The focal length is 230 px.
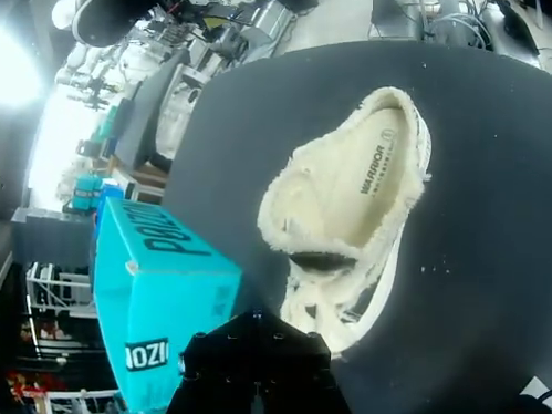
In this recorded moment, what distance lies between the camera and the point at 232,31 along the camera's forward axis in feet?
5.619

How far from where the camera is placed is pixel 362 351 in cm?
19.4

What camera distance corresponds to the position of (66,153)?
353.8 cm

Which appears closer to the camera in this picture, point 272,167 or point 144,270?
point 144,270

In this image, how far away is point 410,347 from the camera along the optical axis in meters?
0.165

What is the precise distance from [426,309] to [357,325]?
72mm

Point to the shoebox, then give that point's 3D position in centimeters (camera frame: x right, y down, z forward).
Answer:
(162, 290), at (-13.0, 9.4, 23.2)

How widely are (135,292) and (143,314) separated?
3.3 cm

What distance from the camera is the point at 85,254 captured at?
4.012 feet

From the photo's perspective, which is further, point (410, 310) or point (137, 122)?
point (137, 122)

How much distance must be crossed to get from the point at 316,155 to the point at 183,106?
2972 millimetres

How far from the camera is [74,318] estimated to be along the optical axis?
2.456m

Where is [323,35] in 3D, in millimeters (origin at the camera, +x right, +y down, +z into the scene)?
(369, -1244, 1338)

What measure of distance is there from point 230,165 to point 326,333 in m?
0.316

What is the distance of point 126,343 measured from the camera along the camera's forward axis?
0.674ft

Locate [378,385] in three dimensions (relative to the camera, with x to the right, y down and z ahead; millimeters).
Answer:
(111, 176, 169)

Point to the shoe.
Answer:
(349, 211)

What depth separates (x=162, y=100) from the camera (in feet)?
3.243

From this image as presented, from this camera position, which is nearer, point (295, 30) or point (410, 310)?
point (410, 310)
